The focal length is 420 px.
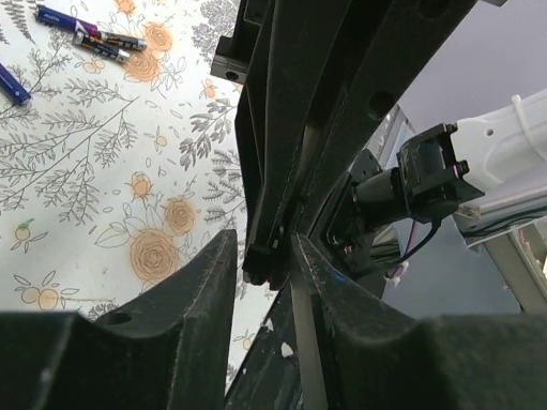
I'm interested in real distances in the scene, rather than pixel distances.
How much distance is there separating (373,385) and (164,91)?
35.3 cm

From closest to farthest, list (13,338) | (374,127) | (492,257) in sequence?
(13,338) → (374,127) → (492,257)

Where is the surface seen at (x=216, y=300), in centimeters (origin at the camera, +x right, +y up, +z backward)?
(-1.2, -2.0, -9.1)

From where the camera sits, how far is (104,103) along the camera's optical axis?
0.313 metres

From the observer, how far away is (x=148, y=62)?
0.358 metres

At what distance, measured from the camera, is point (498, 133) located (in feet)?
1.272

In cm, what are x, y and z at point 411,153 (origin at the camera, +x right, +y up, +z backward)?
(14.8, 5.5, -45.0)

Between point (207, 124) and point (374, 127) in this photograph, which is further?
point (207, 124)

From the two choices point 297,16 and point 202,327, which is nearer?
point 202,327

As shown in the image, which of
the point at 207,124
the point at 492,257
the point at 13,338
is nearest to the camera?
the point at 13,338

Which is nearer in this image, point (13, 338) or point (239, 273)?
point (13, 338)

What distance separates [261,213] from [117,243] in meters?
0.172

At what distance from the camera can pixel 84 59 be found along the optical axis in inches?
12.28

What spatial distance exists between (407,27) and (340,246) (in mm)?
366

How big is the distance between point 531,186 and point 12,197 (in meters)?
0.761

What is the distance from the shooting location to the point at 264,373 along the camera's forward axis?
13.56 inches

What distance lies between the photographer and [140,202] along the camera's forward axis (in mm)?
309

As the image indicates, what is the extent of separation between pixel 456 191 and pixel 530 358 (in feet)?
1.399

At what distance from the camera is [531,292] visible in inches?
33.50

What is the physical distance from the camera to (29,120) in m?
0.268

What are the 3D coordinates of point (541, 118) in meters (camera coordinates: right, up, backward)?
(0.233, 0.075, -0.363)

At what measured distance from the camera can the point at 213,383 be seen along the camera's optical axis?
87 millimetres

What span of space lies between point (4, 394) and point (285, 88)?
0.116 m
